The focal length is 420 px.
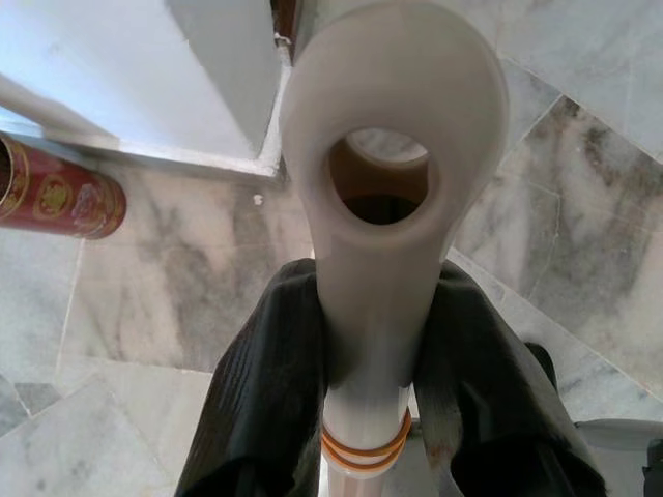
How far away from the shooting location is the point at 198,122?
410 millimetres

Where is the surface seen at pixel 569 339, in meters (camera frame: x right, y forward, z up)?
(0.362, 0.648, -0.141)

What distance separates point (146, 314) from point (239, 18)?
484mm

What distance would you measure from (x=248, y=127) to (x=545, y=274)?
0.499 meters

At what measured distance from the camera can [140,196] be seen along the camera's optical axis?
66.4 centimetres

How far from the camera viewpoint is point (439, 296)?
7.8 cm

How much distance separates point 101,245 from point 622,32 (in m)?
0.909

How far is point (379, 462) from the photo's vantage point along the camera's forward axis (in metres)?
0.108

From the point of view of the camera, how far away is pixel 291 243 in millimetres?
657

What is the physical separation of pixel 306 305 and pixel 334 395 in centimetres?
2.8

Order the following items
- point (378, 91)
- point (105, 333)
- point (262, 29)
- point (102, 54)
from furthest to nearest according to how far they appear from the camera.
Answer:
point (105, 333) → point (262, 29) → point (102, 54) → point (378, 91)

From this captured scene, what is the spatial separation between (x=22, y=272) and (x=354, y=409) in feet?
2.492

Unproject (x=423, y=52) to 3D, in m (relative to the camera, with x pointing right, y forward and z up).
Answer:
(0.013, 0.061, 0.029)

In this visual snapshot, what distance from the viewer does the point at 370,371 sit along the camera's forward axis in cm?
8.0

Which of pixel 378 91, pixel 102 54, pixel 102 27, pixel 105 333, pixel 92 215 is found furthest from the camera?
pixel 105 333

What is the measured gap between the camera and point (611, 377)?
0.646 m

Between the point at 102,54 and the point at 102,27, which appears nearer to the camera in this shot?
the point at 102,27

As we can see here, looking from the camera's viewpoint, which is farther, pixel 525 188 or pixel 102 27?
pixel 525 188

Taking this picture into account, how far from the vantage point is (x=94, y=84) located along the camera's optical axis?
0.340m

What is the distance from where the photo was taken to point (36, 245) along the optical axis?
2.180 feet

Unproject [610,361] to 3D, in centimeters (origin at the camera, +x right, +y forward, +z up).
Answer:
(42.6, 64.7, -17.6)

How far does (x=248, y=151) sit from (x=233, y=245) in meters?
0.194
